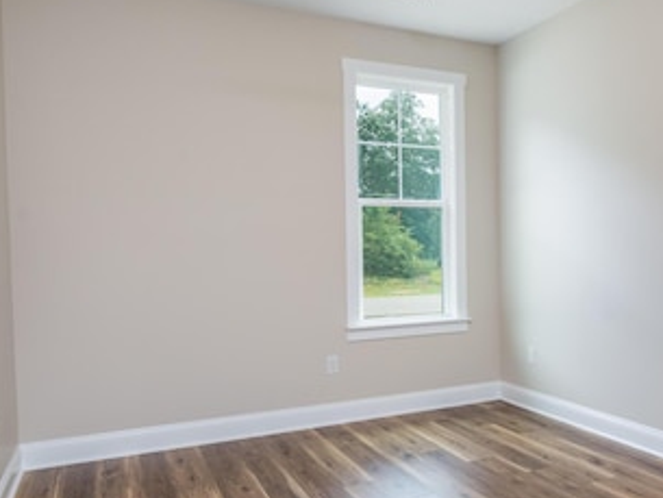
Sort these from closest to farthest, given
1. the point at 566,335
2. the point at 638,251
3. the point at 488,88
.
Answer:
the point at 638,251 < the point at 566,335 < the point at 488,88

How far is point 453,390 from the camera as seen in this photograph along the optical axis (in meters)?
4.56

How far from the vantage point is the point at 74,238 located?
389cm

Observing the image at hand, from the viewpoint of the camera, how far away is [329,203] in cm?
431

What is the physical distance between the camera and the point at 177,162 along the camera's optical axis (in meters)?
4.05

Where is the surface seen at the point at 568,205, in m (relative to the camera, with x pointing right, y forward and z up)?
(1.56, 3.90, 0.29)

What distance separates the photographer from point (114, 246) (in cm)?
396

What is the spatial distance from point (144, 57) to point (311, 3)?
1039 millimetres

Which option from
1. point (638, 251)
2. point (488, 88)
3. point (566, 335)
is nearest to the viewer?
point (638, 251)

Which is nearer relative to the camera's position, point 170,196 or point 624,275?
point 624,275

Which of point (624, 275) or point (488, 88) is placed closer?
point (624, 275)

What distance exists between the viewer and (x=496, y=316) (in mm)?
4680

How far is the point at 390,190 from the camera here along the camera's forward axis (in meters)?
4.52

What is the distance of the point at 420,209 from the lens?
15.1 feet

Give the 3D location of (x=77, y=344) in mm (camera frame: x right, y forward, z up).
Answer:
(-1361, 3886, -540)

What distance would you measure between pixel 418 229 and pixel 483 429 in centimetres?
152

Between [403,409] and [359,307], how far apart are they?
796mm

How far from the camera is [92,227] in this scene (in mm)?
3924

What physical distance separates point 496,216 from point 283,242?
1.65 m

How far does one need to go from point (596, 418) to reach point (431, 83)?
8.60 feet

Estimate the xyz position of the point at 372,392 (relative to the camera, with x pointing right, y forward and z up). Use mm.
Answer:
(309, 4375, -1002)

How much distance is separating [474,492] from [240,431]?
1711 mm

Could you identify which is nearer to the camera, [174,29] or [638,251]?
[638,251]
